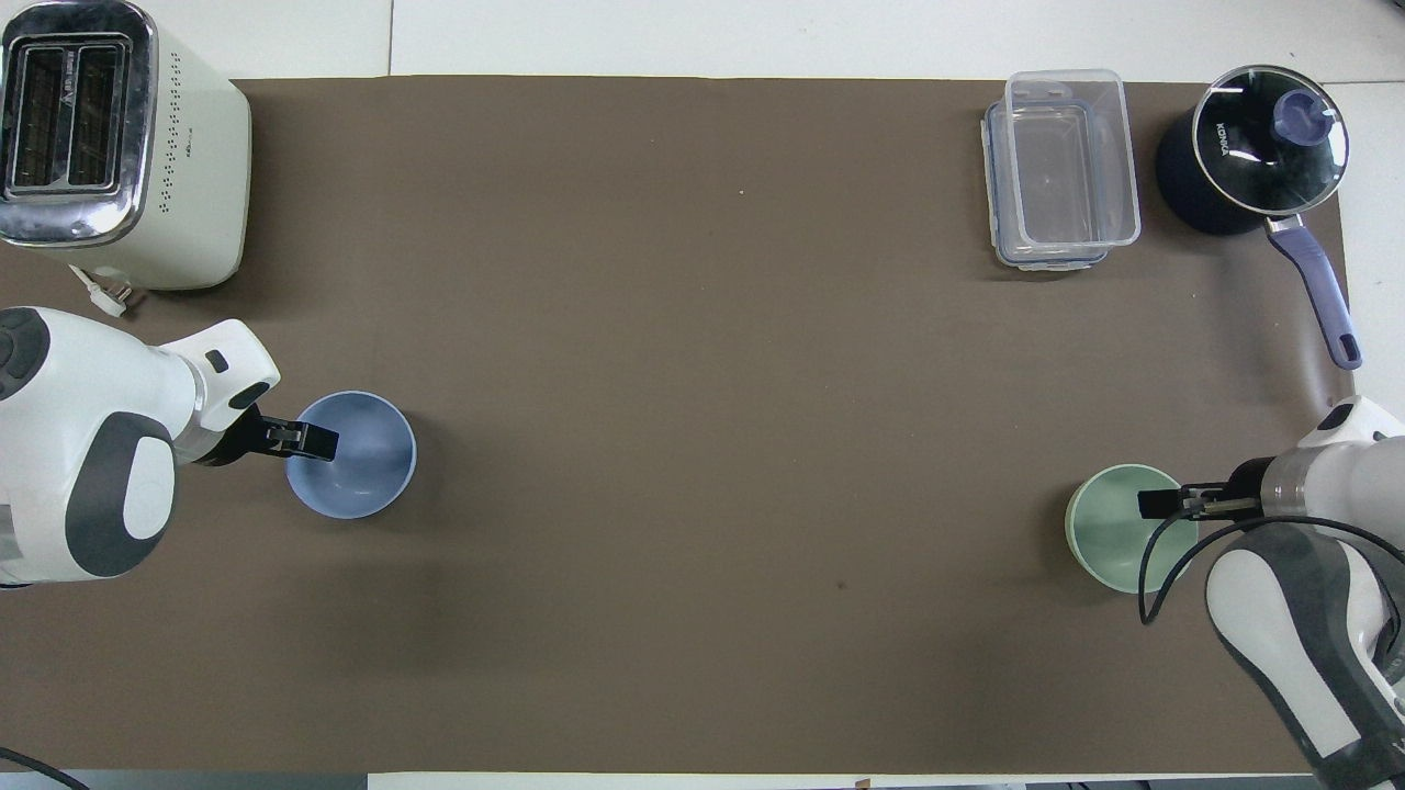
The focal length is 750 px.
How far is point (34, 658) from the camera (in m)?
0.819
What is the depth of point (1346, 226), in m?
0.877
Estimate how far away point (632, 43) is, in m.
0.909
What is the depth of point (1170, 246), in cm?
87.9
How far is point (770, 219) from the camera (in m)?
0.881
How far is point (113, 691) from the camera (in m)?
0.816
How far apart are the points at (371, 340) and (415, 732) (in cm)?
43.6
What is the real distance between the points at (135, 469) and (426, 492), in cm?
35.9
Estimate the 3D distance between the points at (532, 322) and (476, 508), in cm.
22.2
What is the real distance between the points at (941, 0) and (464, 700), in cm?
98.4
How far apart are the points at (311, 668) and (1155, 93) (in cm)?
117.0
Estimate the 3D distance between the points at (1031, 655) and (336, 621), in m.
0.758
